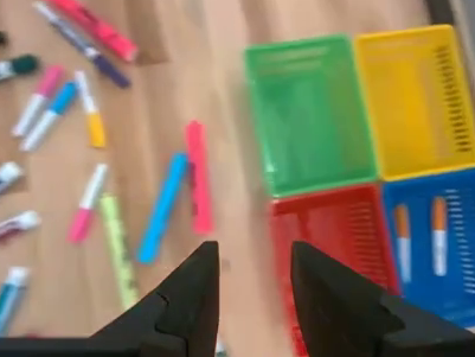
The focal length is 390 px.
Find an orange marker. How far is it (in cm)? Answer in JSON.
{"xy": [438, 203], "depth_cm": 43.0}
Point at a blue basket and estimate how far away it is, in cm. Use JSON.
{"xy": [470, 297], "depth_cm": 41.8}
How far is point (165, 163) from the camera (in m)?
0.419
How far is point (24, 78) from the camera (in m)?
0.414
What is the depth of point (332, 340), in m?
0.076
